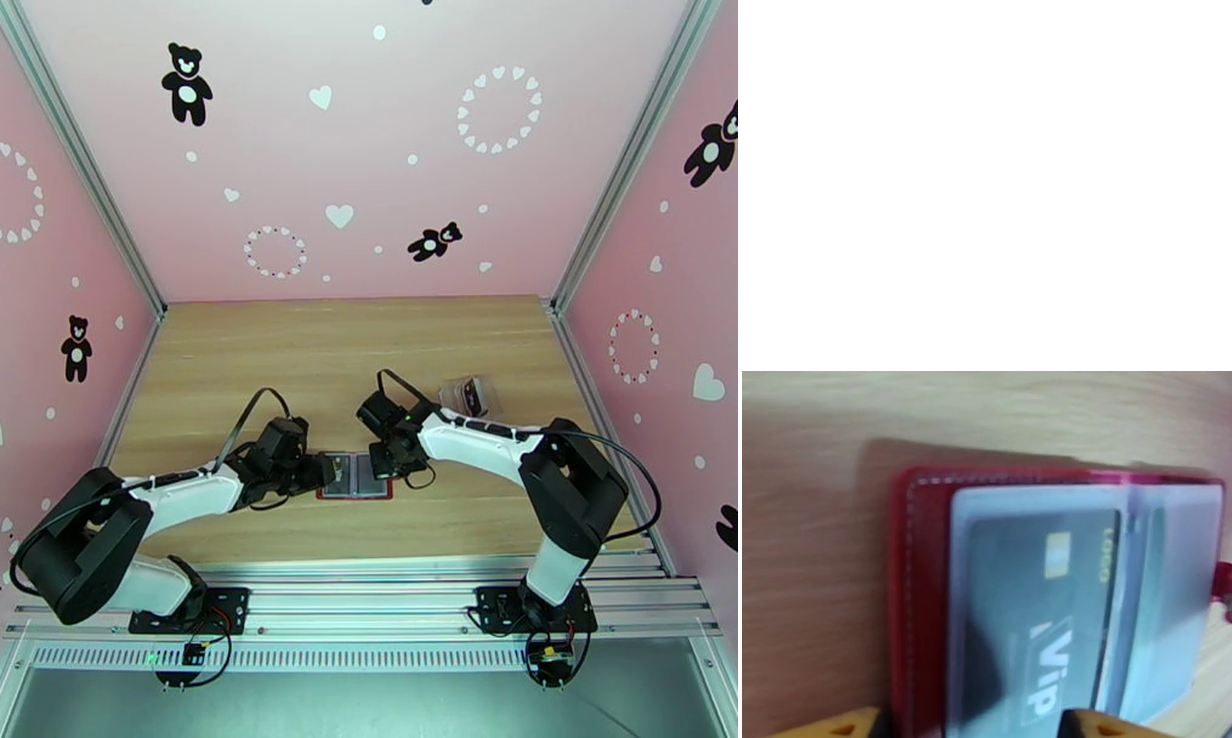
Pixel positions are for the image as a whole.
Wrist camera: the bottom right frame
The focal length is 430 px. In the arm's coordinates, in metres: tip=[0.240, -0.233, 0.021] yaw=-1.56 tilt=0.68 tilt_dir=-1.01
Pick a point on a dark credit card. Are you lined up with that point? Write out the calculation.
Dark credit card: at (1045, 624)
Going straight down, the gripper lands at: (966, 716)
Gap right in the image ≈ 0.023 m
Gap up in the image ≈ 0.019 m
Image right, in the arm's axes = (cos(yaw), sin(yaw)) = (cos(-1.56), sin(-1.56)) = (0.011, -1.000)
Image up, in the arm's axes = (-sin(yaw), cos(yaw)) = (1.000, 0.011)
Move = gap right × image right + gap up × image up = 0.023 × (0.011, -1.000) + 0.019 × (1.000, 0.011) = (0.019, -0.023) m
New position = tip + move = (0.240, -0.233) + (0.019, -0.023) = (0.259, -0.256) m
Length of the move = √(0.019² + (-0.023)²) = 0.030 m
Lined up (within 0.02 m)? 0.030 ≥ 0.02, so no
